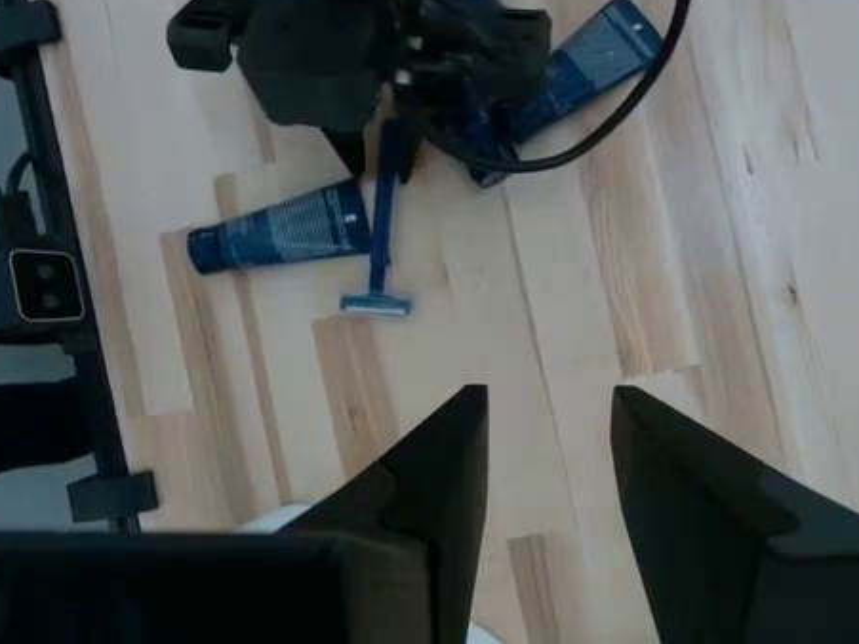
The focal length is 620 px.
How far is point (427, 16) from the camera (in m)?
0.277
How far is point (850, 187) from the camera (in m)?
0.342
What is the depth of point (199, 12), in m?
0.282
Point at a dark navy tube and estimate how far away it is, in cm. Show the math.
Location: (311, 227)
Opposite edges: (187, 245), (366, 215)
Size in pixels = √((366 − 187)² + (245 − 215)²) = 181 px
Physical size ≈ 10.6 cm
Distance = focal length × physical size ÷ size in pixels = 620 × 10.6 ÷ 181 = 36.3 cm
